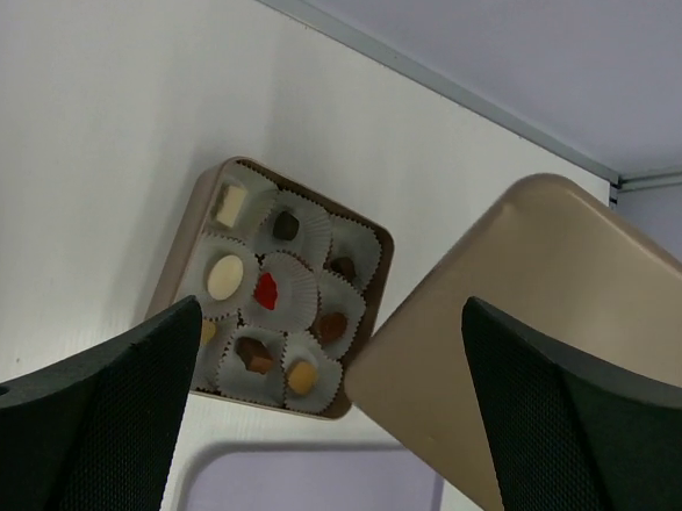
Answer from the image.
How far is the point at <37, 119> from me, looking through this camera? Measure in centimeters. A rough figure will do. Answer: The depth is 33 centimeters.
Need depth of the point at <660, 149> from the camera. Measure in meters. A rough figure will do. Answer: About 0.71 meters from the camera.
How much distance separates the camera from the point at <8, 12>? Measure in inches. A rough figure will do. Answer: That's 13 inches.
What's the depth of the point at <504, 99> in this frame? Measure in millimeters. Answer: Depth: 613 millimeters.
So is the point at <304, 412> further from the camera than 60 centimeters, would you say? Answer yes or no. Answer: No
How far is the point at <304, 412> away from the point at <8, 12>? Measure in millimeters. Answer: About 387 millimeters.
